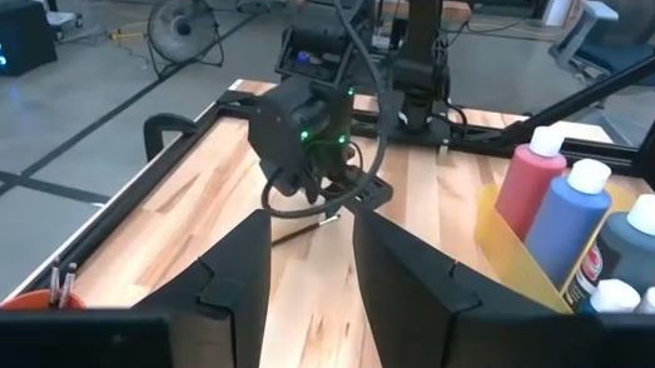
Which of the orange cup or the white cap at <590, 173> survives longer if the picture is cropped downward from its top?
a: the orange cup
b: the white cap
a
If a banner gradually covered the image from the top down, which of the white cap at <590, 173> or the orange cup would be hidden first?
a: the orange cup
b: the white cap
b
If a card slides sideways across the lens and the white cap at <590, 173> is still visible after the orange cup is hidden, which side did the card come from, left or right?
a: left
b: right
a
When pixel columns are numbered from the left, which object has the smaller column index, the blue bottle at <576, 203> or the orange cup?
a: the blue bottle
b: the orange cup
b
